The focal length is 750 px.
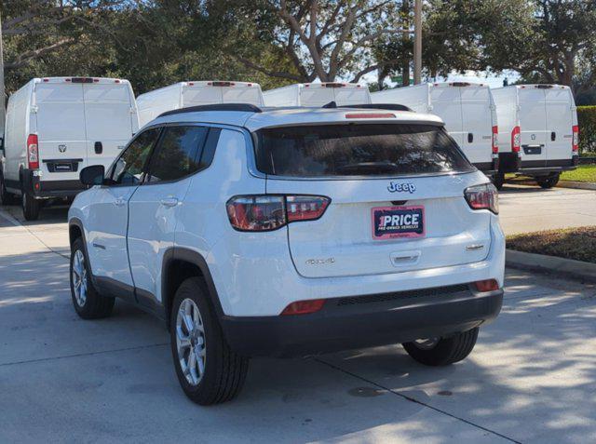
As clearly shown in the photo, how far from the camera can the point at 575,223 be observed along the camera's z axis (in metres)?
11.9

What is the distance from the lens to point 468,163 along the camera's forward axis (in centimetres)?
475

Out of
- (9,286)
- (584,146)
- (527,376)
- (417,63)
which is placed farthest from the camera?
(584,146)

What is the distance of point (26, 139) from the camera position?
14.0 metres

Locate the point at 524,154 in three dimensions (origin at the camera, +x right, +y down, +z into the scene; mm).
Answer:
(5488, -1623, 18203)

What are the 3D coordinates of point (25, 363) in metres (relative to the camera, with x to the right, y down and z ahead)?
(-1.98, 1.03, 5.47)

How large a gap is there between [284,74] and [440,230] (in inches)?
894

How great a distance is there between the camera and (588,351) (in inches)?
217

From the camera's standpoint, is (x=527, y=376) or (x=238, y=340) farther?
(x=527, y=376)

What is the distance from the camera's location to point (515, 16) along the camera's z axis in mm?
24484

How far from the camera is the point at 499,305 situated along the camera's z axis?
4.66 meters

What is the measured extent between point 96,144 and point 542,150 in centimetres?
1056

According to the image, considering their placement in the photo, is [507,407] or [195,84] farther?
[195,84]

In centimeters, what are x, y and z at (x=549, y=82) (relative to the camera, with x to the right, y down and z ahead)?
(1088, -604, 3250)

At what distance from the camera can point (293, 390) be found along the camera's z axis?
15.9 feet

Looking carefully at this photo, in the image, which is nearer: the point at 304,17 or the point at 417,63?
the point at 417,63

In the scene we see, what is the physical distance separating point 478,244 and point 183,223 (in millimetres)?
1792

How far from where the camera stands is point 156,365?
212 inches

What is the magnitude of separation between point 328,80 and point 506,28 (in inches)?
238

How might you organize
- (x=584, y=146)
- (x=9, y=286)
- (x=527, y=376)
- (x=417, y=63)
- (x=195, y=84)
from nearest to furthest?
(x=527, y=376) → (x=9, y=286) → (x=195, y=84) → (x=417, y=63) → (x=584, y=146)

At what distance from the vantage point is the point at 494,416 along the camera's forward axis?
14.1ft

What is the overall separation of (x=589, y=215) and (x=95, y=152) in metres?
9.12

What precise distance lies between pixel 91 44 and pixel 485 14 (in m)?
13.8
